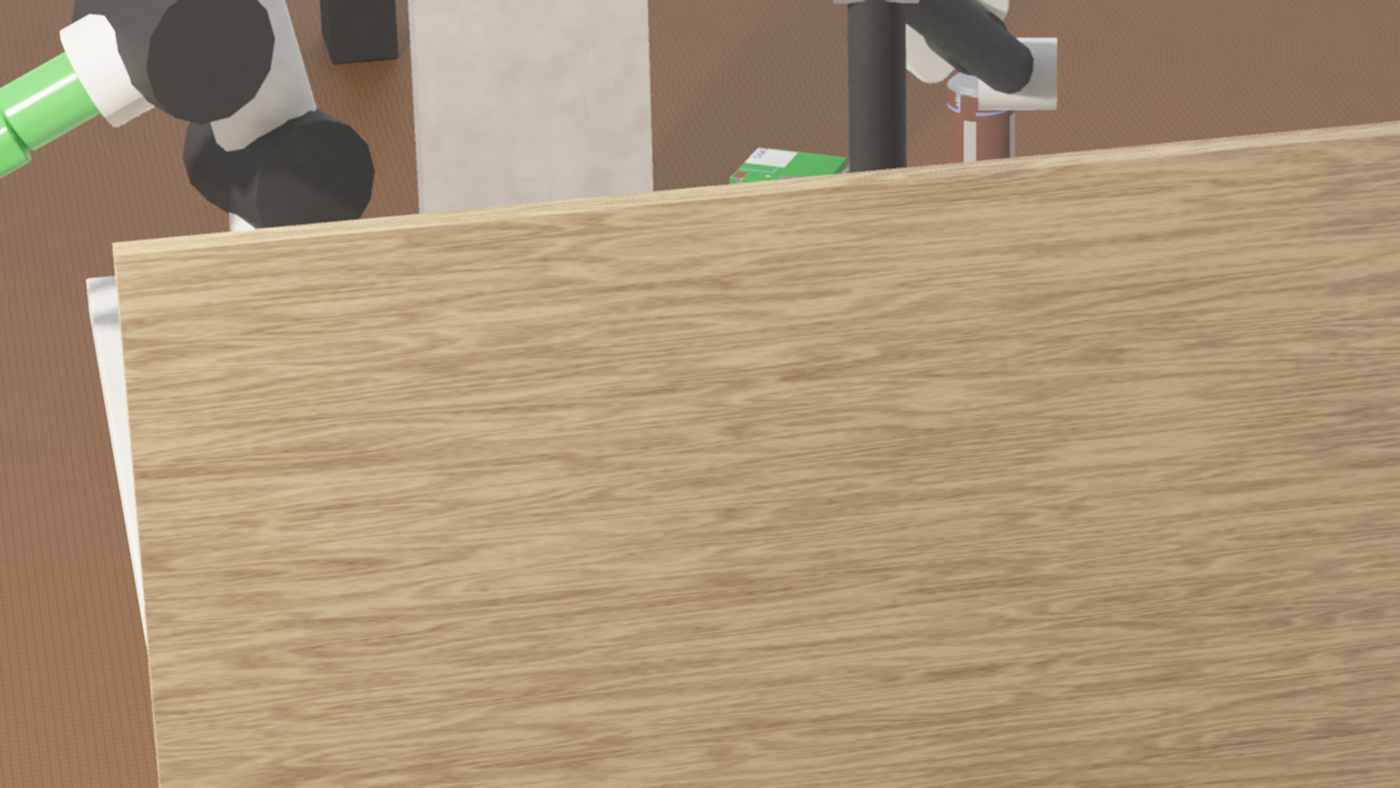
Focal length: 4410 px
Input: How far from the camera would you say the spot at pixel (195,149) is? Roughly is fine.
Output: Measured from the camera, the spot at pixel (195,149) is 3.4 metres away.
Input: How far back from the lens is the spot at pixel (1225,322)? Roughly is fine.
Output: The distance between the lens and the spot at pixel (1225,322) is 2.7 metres.
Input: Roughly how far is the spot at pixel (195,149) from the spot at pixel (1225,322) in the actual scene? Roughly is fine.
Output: Measured in 3D, the distance from the spot at pixel (195,149) to the spot at pixel (1225,322) is 1.0 metres.
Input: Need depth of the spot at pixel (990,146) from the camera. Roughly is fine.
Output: Looking through the camera, the spot at pixel (990,146) is about 3.5 metres away.
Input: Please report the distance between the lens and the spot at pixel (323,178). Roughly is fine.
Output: The distance from the camera to the spot at pixel (323,178) is 3.4 metres.
